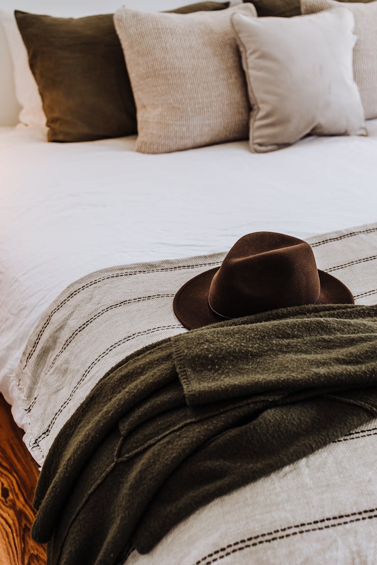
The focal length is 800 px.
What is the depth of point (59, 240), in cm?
193.6
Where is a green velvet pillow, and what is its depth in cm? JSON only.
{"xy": [82, 74], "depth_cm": 262.2}
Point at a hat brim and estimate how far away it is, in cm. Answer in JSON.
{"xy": [205, 316], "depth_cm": 162.4}
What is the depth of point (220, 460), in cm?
131.9
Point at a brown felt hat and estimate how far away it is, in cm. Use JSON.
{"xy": [257, 282], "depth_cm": 155.5}
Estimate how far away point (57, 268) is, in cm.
182.5
